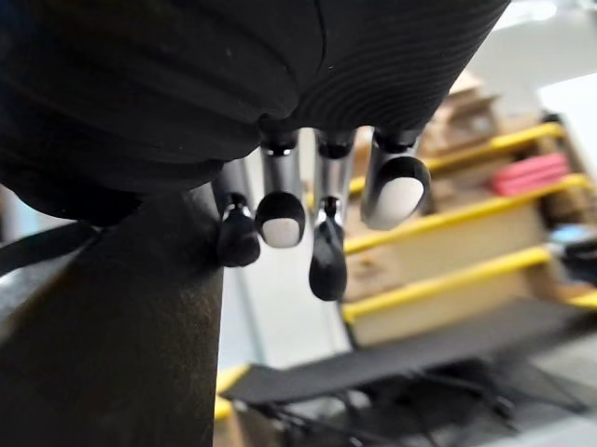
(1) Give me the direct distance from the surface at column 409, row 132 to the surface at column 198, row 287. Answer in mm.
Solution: The 3D distance between the surface at column 409, row 132 and the surface at column 198, row 287 comes to 80 mm.
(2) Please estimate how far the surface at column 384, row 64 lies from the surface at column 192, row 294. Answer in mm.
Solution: The distance from the surface at column 384, row 64 to the surface at column 192, row 294 is 74 mm.
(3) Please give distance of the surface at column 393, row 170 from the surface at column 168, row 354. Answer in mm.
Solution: The Euclidean distance from the surface at column 393, row 170 to the surface at column 168, row 354 measures 91 mm.
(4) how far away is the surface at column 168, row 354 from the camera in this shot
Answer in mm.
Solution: In this image, the depth of the surface at column 168, row 354 is roughly 65 mm.
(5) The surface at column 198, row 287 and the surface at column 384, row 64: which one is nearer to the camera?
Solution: Looking at the surface at column 198, row 287 and the surface at column 384, row 64, the camera sits closer to the surface at column 384, row 64.
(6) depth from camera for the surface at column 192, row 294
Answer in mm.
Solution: Seen from the camera, the surface at column 192, row 294 lies at a depth of 80 mm.
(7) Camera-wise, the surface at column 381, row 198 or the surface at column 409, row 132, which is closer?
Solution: When the surface at column 381, row 198 and the surface at column 409, row 132 are compared by distance to the camera, the closer is the surface at column 409, row 132.
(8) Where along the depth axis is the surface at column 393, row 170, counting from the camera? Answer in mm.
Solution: The scene depth at the surface at column 393, row 170 is 103 mm.
